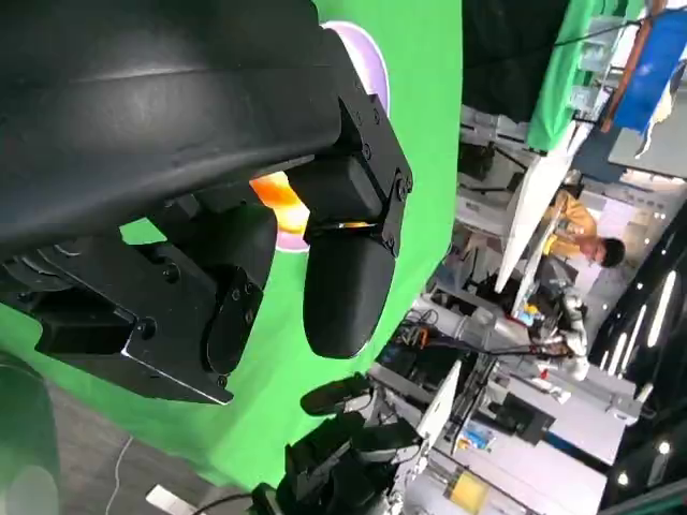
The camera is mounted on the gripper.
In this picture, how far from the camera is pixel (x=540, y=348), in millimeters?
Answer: ~2681 mm
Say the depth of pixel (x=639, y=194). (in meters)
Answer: ~3.628 m
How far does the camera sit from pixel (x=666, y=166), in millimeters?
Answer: ~1190 mm
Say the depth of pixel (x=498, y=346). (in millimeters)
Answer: ~2790 mm
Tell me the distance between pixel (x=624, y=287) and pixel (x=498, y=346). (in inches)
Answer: ~71.1 in
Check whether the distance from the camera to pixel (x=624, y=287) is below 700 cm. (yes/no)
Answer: Yes
